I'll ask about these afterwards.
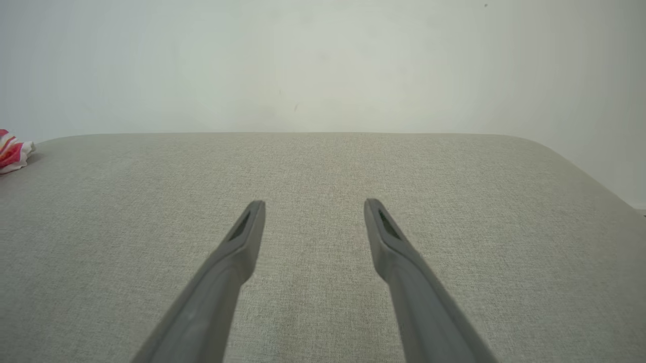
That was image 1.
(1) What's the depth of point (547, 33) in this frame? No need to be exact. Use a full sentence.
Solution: The estimated depth of point (547, 33) from the camera is 47 centimetres.
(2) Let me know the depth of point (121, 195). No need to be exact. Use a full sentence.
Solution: Seen from the camera, point (121, 195) lies at a depth of 30 centimetres.
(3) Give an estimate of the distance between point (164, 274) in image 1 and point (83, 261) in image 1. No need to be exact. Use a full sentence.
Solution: Point (164, 274) in image 1 and point (83, 261) in image 1 are 9 centimetres apart.
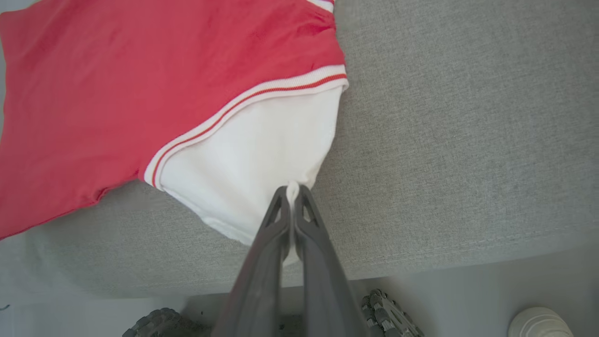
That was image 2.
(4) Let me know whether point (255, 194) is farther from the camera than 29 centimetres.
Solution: no
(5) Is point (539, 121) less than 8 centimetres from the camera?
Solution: no
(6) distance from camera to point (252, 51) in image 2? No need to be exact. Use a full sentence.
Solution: Point (252, 51) in image 2 is at a depth of 18 centimetres.
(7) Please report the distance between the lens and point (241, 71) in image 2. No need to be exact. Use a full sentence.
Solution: Point (241, 71) in image 2 appears at a camera distance of 18 centimetres.
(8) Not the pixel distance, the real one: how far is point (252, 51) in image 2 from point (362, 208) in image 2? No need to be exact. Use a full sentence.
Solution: Going straight from point (252, 51) in image 2 to point (362, 208) in image 2 covers 15 centimetres.
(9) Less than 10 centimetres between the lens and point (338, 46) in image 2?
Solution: no
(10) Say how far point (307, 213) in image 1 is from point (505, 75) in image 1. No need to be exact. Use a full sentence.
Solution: The direct distance between point (307, 213) in image 1 and point (505, 75) in image 1 works out to 56 centimetres.
